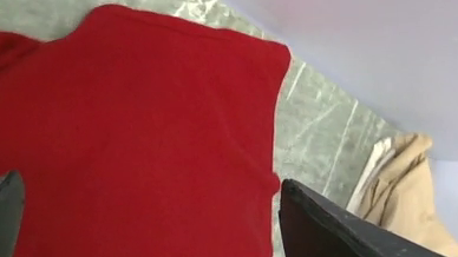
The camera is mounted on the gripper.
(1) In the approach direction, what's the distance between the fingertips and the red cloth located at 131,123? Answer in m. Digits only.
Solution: 0.196
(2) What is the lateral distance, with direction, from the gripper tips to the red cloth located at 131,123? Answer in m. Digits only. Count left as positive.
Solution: +0.030
